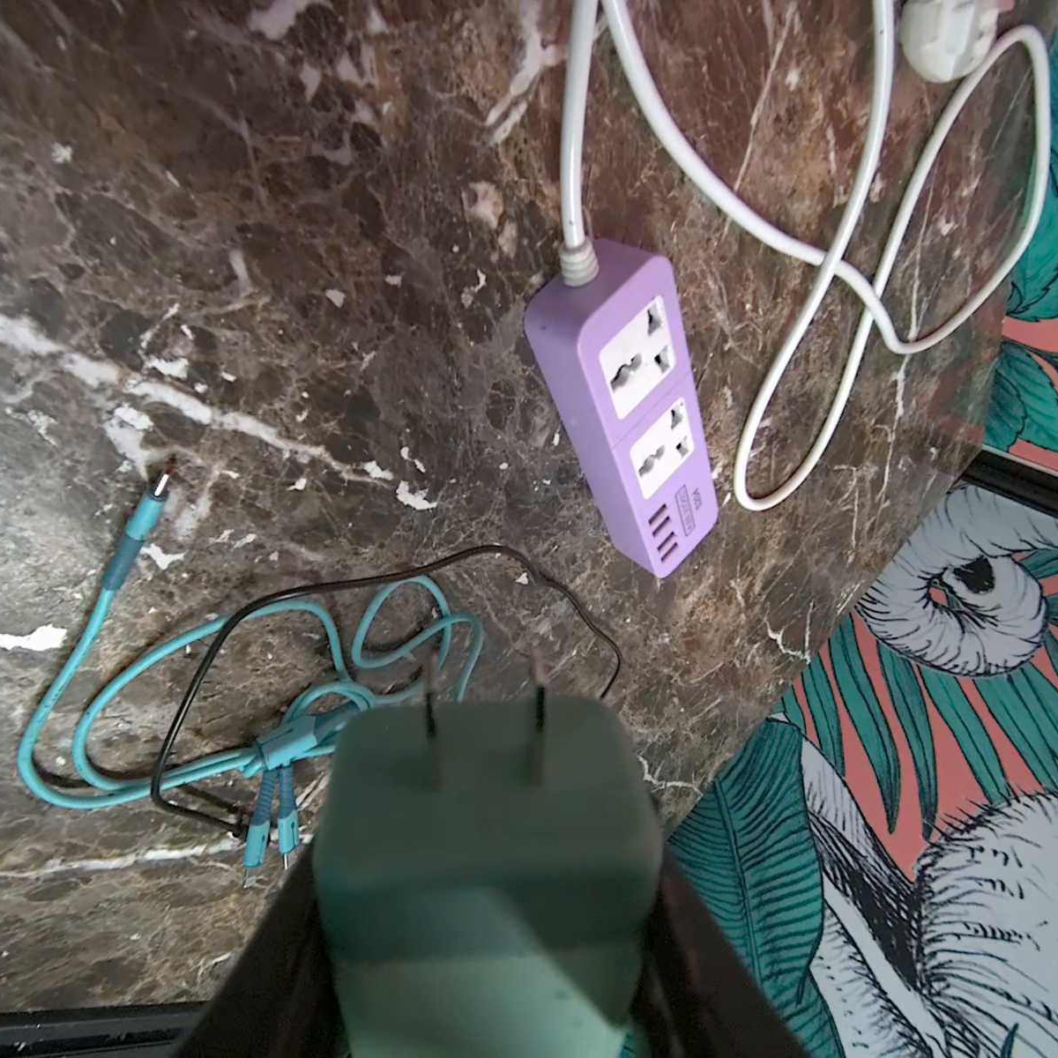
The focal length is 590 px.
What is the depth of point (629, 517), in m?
0.28
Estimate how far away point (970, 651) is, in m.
0.65
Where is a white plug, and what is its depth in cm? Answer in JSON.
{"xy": [946, 60], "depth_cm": 27.5}
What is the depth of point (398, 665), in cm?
27.3
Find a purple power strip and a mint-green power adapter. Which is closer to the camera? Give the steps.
Purple power strip: at (605, 332), depth ≈ 21.2 cm
Mint-green power adapter: at (488, 850), depth ≈ 6.7 cm
Comparison: 6.7 < 21.2
Closer to the camera: mint-green power adapter
